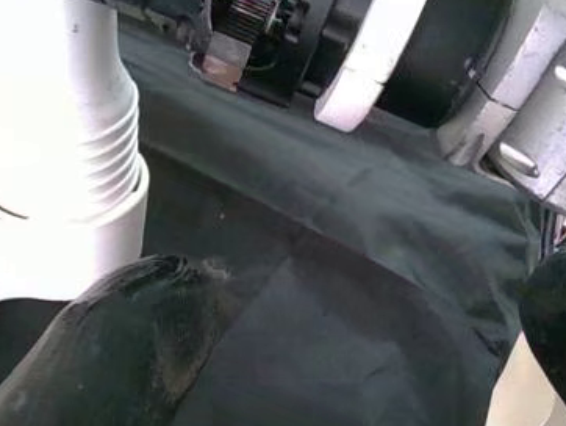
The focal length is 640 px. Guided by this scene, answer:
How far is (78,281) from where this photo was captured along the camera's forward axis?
224mm

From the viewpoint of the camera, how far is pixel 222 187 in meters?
0.297

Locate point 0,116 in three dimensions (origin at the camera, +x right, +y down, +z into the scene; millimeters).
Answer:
(-83, -28, 192)

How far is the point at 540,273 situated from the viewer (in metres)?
0.096

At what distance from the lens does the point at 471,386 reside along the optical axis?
0.804 ft

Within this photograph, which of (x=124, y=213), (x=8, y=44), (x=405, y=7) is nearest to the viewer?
(x=405, y=7)

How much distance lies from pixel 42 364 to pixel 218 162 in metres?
0.248

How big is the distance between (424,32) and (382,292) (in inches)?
5.91

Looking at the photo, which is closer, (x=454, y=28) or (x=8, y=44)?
(x=454, y=28)

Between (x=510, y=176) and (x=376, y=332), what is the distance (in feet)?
0.379

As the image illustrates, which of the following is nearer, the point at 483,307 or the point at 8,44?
the point at 8,44

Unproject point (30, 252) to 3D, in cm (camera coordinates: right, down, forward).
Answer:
(-8.4, 1.3, 21.6)

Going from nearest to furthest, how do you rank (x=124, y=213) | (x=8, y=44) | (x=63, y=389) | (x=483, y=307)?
(x=63, y=389) → (x=8, y=44) → (x=124, y=213) → (x=483, y=307)

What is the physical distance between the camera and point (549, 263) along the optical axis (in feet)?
0.309

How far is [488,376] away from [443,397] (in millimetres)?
26

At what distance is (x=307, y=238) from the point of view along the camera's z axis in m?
0.281

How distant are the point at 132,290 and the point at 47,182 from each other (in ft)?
0.452

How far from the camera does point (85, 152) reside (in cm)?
20.2

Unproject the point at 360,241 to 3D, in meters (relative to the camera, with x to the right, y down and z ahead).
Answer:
(0.035, 0.013, 0.286)

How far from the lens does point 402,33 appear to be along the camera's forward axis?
13.0cm

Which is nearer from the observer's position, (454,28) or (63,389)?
(63,389)

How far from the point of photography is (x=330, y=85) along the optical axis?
0.456ft

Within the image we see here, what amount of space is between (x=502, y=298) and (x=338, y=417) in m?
0.110
